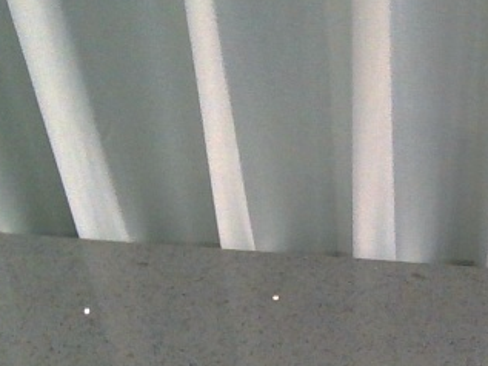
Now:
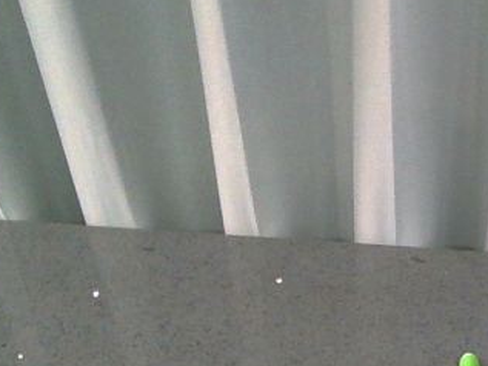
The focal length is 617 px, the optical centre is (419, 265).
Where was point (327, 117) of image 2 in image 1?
[325, 129]
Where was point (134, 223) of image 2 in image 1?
[128, 237]
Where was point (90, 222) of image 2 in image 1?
[82, 235]
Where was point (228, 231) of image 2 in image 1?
[224, 245]
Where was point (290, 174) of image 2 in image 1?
[287, 187]
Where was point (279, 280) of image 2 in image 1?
[275, 297]
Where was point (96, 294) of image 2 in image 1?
[87, 311]
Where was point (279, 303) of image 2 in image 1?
[275, 322]
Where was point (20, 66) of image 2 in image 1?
[11, 76]
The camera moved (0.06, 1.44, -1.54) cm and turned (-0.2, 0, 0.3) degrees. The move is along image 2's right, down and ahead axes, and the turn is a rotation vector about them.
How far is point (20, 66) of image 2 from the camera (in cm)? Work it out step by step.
In image 1: (11, 76)
Lens distortion: too large to triangulate
Estimated depth ~ 62.3 cm
